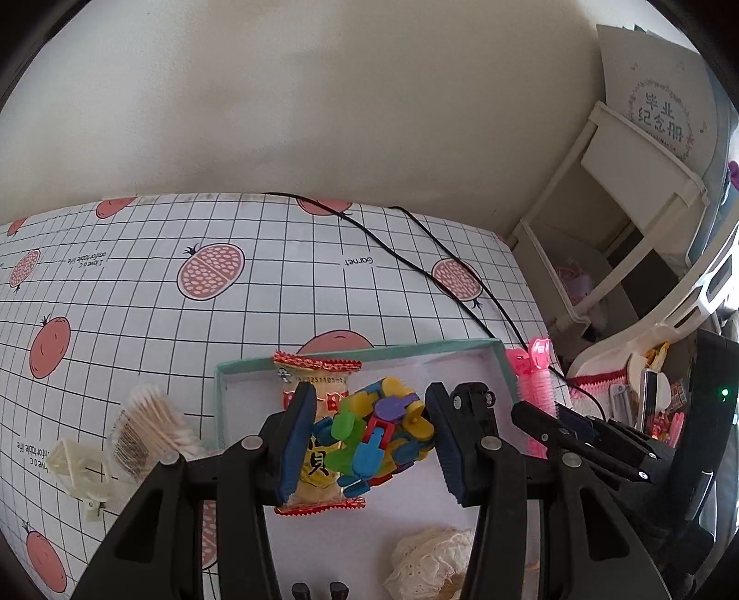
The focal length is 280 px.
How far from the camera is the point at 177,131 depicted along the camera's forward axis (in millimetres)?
261

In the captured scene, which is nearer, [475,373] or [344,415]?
[344,415]

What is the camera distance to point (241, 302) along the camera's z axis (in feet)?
0.734

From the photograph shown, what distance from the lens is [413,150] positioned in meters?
0.349

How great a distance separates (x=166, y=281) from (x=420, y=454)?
25.1cm

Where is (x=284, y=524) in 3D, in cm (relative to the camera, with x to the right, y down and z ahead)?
(-5.3, 13.3, 14.2)

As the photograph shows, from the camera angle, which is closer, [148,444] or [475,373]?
[148,444]

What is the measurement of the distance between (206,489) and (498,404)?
23.5 cm

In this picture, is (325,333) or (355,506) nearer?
(355,506)

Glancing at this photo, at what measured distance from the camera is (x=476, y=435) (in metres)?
0.080

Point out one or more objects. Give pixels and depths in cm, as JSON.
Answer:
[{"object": "pomegranate-print grid tablecloth", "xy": [139, 286], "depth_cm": 20.1}, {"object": "rice cracker packet", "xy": [316, 465], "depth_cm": 13.9}, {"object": "shallow teal-rimmed box", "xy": [222, 393], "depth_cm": 16.7}]

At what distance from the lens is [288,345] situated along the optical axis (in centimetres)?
21.5

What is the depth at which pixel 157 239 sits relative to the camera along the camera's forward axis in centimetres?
23.4

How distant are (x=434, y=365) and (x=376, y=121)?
311mm

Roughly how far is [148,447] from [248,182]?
0.371m

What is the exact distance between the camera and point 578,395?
10.41 inches

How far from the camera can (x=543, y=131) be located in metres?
0.300

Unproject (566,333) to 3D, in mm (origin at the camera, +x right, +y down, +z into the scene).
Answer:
(299, 24, 348)
